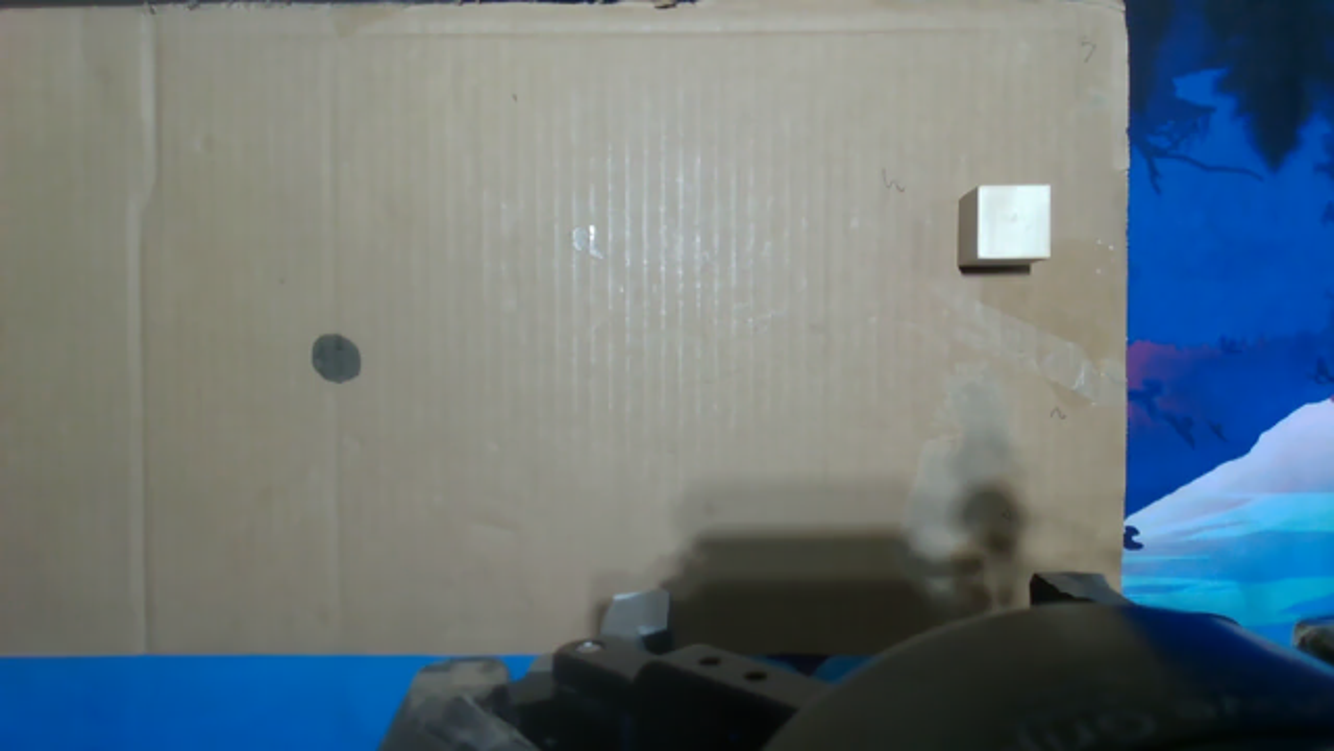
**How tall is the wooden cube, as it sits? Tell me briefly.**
The wooden cube rises 34 millimetres from the table.

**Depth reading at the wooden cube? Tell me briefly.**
The wooden cube has a depth from the camera of 385 millimetres.

